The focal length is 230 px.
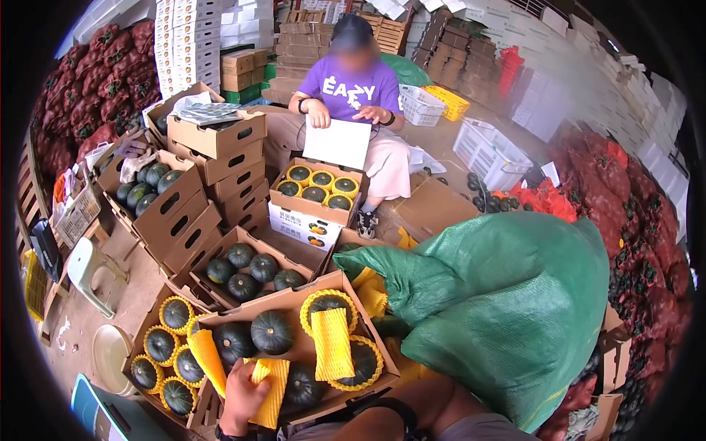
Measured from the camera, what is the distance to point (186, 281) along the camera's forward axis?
1.806 feet

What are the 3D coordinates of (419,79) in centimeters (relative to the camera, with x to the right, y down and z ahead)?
(69.5, -162.0, 224.5)

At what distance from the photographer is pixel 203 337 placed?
0.301 meters

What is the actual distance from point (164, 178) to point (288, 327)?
1.735 ft

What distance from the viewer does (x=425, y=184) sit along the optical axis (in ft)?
4.371

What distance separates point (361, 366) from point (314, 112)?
0.811 meters

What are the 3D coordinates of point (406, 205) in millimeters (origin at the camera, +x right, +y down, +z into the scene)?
(244, -59, 1181)

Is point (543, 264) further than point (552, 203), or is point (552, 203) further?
point (552, 203)

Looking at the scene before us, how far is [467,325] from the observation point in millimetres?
298

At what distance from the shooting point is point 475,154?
5.226 feet

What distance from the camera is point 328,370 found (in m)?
0.349

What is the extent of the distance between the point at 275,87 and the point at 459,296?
1.647 meters

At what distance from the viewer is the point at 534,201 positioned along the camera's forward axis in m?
1.524

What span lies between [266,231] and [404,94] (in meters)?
1.875

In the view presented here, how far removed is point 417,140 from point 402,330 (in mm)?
1825

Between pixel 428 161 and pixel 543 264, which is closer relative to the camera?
pixel 543 264

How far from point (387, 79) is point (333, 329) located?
0.944m

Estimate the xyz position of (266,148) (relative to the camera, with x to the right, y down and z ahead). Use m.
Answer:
(-0.466, -0.340, 1.022)

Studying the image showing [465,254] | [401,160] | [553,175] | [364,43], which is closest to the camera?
[465,254]

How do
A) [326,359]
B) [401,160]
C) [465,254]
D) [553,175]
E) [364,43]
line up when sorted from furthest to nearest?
[553,175] → [401,160] → [364,43] → [465,254] → [326,359]

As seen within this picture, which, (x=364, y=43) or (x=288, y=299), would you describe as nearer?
(x=288, y=299)

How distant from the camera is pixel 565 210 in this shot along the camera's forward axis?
4.358 ft

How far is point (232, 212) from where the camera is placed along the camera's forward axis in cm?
75.0
